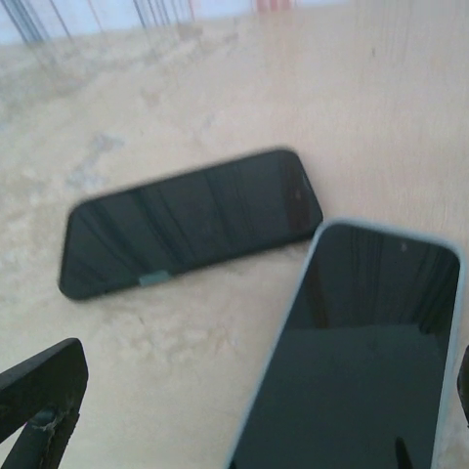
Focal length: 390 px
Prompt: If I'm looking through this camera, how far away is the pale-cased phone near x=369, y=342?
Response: 6.6 inches

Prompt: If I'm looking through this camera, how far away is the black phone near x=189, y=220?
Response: 8.8 inches

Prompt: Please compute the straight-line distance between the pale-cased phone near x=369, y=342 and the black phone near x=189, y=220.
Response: 4.7 inches

